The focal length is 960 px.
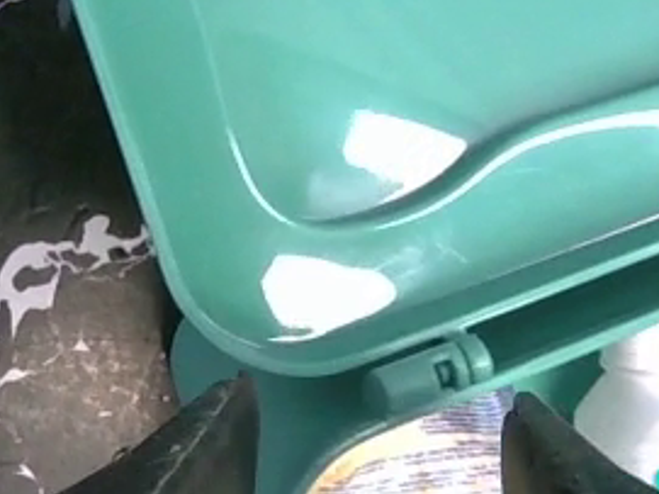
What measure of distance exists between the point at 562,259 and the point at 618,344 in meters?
0.12

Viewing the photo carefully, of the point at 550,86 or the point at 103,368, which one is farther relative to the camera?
the point at 103,368

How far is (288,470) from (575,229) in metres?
0.07

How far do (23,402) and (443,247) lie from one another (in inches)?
5.60

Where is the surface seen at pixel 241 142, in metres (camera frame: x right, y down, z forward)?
(-0.016, -0.019, 0.176)

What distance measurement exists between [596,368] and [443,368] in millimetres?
169

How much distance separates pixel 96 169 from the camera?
10.04 inches

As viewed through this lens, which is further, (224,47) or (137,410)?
(137,410)

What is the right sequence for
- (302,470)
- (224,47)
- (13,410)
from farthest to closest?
(13,410)
(224,47)
(302,470)

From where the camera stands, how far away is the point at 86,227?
0.843 ft

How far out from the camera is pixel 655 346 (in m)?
0.28

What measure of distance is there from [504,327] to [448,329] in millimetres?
16

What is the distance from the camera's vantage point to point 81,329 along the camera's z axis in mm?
262

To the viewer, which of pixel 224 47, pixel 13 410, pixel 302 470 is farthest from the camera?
pixel 13 410

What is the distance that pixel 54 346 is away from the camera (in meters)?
0.26

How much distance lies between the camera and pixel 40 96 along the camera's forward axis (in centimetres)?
24.7

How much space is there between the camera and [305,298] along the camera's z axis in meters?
0.17

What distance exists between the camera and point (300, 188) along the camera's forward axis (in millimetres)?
177

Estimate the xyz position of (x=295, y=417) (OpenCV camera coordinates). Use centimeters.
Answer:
(-0.6, 2.9, 16.2)

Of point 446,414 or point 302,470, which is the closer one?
point 302,470

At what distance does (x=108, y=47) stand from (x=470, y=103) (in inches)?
2.80

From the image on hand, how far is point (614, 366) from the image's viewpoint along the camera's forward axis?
11.44 inches

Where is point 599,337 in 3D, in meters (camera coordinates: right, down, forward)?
(0.048, 0.016, 0.167)
